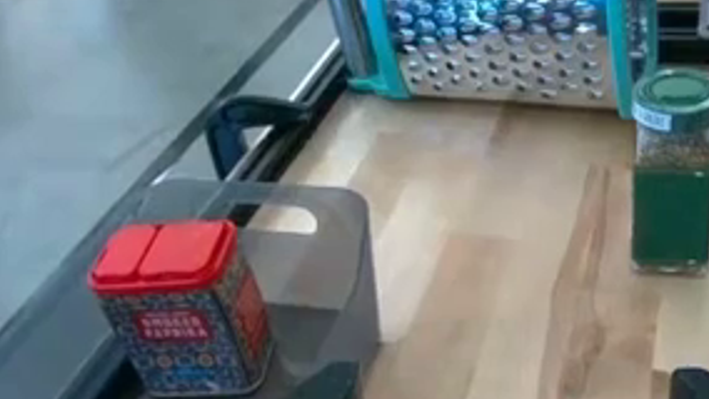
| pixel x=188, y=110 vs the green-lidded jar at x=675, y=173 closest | the green-lidded jar at x=675, y=173 |
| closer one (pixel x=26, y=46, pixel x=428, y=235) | pixel x=428, y=235 |
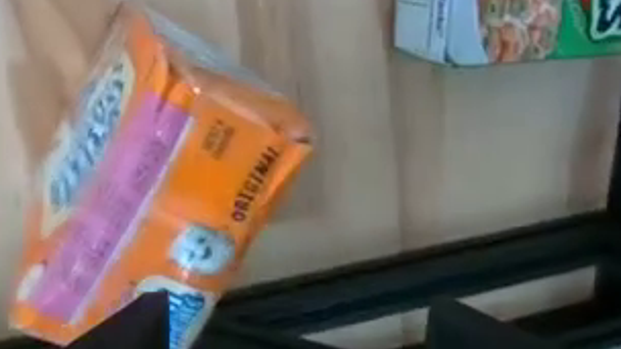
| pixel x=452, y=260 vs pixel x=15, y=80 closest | pixel x=15, y=80 |
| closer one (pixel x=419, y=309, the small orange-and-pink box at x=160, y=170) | the small orange-and-pink box at x=160, y=170 |
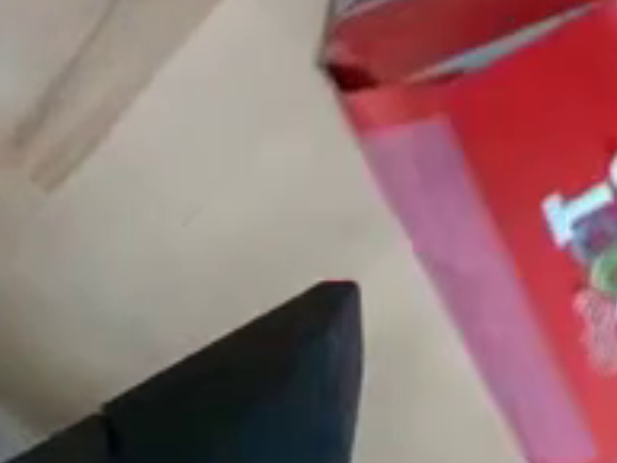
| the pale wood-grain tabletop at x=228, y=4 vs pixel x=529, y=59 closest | pixel x=529, y=59 |
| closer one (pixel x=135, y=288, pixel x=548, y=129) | pixel x=548, y=129 |
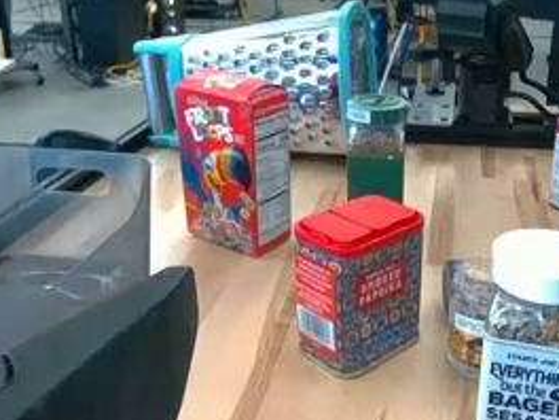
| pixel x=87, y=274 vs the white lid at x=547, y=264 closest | the white lid at x=547, y=264 |
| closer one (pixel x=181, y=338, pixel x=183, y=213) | pixel x=181, y=338 |
